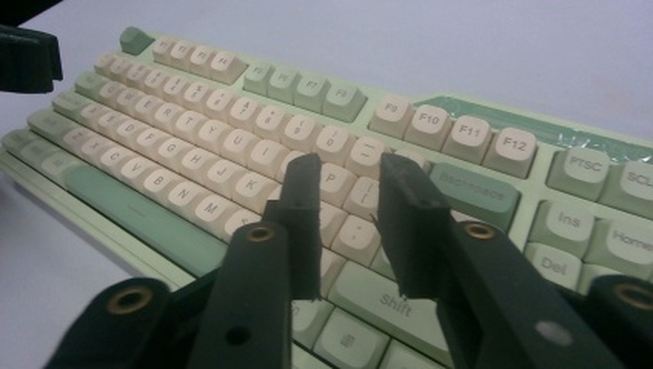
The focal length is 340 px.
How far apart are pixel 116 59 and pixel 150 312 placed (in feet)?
0.80

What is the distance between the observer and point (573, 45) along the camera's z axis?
22.8 centimetres

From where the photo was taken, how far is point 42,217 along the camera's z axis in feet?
0.67

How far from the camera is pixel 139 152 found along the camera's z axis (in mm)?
192

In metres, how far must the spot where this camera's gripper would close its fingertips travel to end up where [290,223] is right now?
0.04

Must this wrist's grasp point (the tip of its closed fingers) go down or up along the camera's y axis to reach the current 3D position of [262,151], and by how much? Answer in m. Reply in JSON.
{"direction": "up", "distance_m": 0.023}

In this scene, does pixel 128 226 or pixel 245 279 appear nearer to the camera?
pixel 245 279

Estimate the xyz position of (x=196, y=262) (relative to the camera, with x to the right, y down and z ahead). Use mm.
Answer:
(-55, 33, 143)

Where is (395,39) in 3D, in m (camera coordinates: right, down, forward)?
(0.054, -0.114, 0.262)

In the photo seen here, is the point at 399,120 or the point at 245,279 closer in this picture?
the point at 245,279

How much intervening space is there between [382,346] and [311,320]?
0.086 ft

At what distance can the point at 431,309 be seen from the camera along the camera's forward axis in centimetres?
11.7

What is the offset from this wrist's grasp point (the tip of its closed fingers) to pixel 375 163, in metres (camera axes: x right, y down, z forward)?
(0.013, -0.016, 0.039)

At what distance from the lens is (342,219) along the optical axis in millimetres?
143

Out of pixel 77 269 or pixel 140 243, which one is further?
pixel 77 269

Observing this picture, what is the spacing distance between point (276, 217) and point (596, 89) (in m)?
0.23

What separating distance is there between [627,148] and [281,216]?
0.15 m

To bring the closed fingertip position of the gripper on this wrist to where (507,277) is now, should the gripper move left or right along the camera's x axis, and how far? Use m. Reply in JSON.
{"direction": "right", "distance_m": 0.022}

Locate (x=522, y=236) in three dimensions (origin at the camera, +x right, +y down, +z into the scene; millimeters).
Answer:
(76, 20, 128)

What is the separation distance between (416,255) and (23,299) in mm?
210

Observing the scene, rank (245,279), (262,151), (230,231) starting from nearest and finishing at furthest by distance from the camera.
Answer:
(245,279), (230,231), (262,151)

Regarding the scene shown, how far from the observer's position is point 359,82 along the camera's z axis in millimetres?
239

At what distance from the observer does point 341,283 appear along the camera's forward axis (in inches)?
4.96

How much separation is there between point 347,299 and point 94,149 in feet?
0.55

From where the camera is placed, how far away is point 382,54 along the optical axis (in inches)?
9.98

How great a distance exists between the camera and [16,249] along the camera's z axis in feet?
0.64

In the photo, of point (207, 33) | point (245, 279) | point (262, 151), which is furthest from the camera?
point (207, 33)
